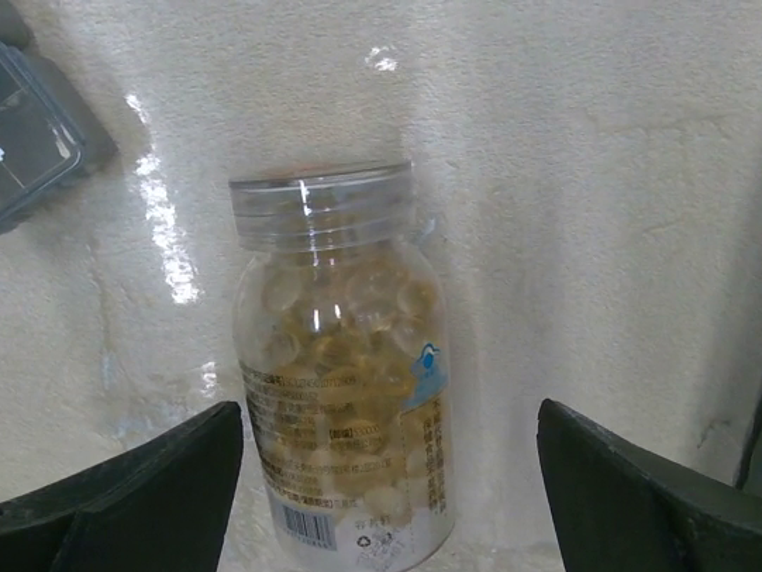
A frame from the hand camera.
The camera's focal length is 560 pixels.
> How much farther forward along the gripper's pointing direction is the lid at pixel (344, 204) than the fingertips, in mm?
6 mm
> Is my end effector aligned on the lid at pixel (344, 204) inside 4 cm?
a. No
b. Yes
a
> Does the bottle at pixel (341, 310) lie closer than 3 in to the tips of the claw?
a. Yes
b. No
a
